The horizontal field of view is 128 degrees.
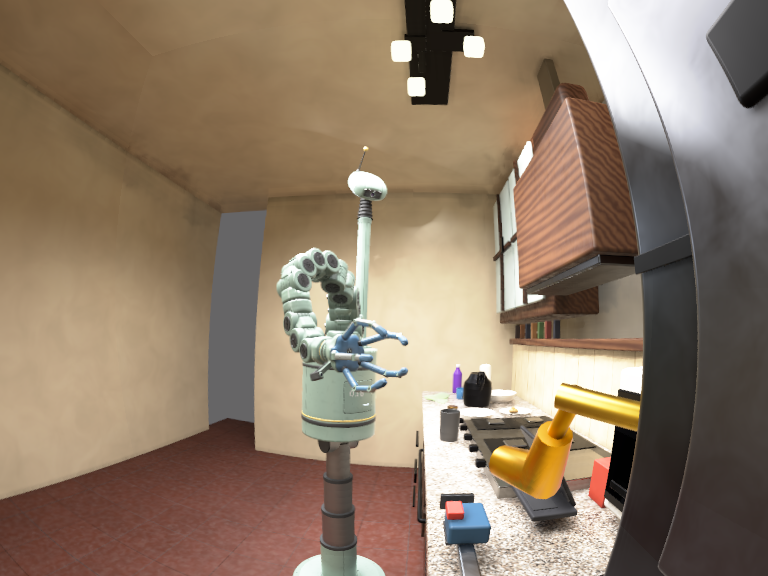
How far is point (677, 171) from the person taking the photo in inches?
7.89

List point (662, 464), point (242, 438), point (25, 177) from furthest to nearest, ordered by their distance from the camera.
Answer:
point (242, 438) → point (25, 177) → point (662, 464)

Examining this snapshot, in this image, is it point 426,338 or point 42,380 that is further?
point 426,338

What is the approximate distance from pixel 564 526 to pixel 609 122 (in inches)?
55.69

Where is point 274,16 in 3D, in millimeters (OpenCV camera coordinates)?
(-570, -1413, 1328)

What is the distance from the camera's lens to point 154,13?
3.641 feet

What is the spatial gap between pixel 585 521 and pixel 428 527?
1.425ft

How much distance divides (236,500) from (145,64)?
3.222 meters

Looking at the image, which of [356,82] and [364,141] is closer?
[356,82]

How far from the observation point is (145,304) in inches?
115.15

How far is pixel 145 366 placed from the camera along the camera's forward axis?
2.879 m

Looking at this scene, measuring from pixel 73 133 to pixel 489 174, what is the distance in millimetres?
3828

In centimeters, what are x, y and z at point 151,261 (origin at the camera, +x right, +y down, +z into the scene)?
(-242.9, -27.7, 300.7)

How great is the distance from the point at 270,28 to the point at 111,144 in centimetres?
205.7

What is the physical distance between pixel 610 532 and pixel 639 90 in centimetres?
94.0

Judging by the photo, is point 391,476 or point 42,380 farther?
point 391,476

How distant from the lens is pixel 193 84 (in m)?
1.778

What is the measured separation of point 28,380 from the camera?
1.468m

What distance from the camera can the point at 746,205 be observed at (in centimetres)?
12.8

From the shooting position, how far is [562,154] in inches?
47.48

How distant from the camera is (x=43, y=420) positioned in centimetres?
154.4

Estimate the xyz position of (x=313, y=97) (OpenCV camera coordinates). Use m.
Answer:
(-0.484, -1.307, 2.070)

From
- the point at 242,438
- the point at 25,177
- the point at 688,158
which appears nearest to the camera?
the point at 688,158
